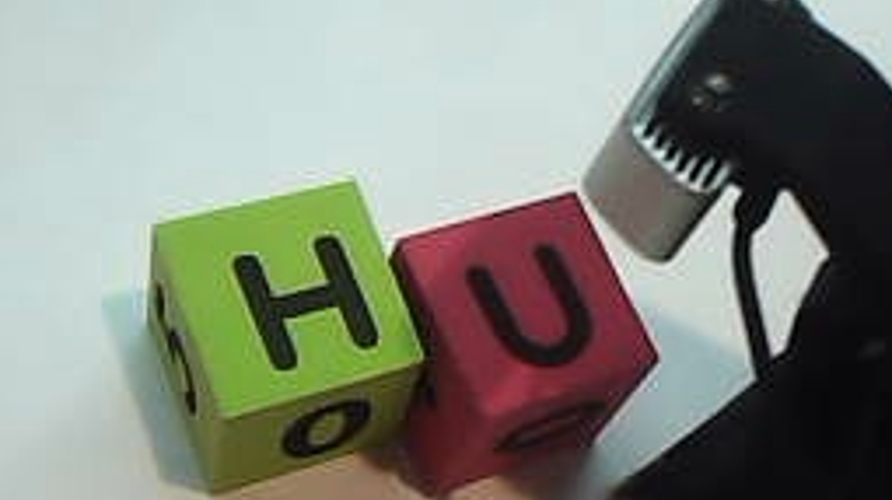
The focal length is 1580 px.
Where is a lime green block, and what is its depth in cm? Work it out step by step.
Location: (281, 319)
Edges: (241, 204), (325, 456)
Apparent span = sqrt((325 - 241)**2 + (456 - 204)**2) = 266 px
Actual span ~ 6.5 cm
Distance = focal length * actual span / apparent span = 1580 * 6.5 / 266 = 38.6 cm
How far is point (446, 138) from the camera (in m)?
0.459
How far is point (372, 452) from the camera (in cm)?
41.3
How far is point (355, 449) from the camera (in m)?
0.410
